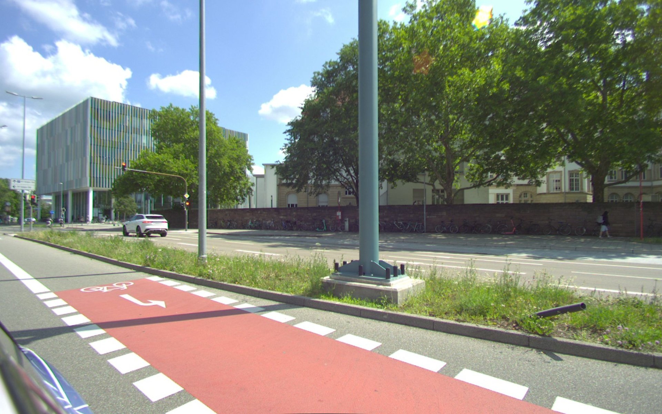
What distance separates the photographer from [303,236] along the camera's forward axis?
28061 millimetres

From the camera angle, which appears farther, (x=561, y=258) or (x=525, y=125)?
(x=525, y=125)

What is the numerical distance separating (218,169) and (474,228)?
99.1 feet

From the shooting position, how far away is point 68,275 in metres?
8.36

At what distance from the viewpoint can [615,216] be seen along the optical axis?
2228cm

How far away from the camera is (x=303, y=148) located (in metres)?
29.6

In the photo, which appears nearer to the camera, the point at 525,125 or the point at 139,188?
the point at 525,125

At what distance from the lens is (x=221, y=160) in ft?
140

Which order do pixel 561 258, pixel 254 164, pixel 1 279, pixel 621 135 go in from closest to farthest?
1. pixel 1 279
2. pixel 561 258
3. pixel 621 135
4. pixel 254 164

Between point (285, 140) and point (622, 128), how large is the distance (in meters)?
23.7

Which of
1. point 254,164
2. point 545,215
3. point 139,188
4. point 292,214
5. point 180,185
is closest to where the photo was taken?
point 545,215

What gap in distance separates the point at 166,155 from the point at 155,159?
1518mm

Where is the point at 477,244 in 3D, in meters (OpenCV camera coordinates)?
(8.30, 2.08, 18.88)

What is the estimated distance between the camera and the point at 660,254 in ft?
46.0

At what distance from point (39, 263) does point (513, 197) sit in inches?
2150

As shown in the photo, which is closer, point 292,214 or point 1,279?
point 1,279

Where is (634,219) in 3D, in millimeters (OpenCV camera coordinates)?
(19671, 842, 21940)

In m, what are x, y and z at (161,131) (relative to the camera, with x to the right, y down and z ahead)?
(-22.66, -9.98, 47.39)

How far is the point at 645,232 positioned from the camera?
1784 cm

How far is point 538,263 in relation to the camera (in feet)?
39.3

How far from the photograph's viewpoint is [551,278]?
831 cm

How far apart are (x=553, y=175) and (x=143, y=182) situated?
5372 cm

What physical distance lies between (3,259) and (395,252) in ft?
49.3
